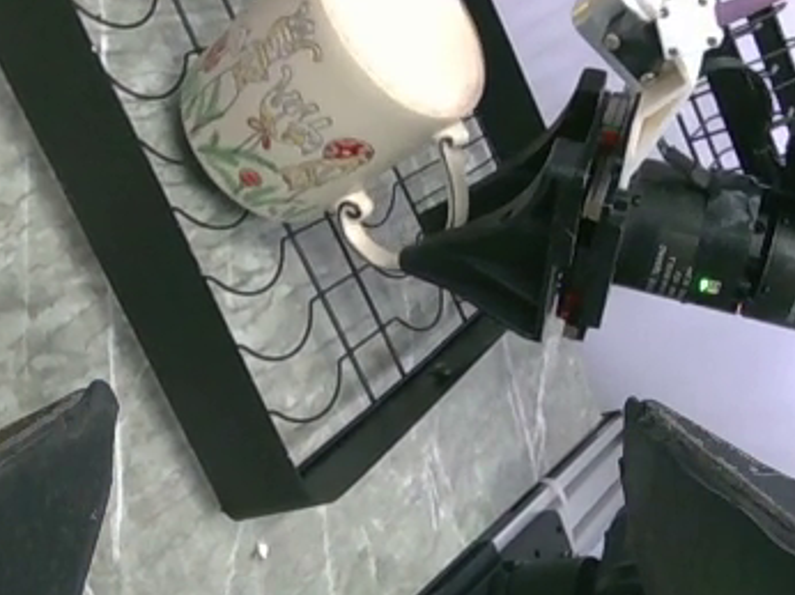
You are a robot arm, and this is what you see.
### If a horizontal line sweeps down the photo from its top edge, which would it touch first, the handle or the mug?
the mug

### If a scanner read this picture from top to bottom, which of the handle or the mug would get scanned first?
the mug

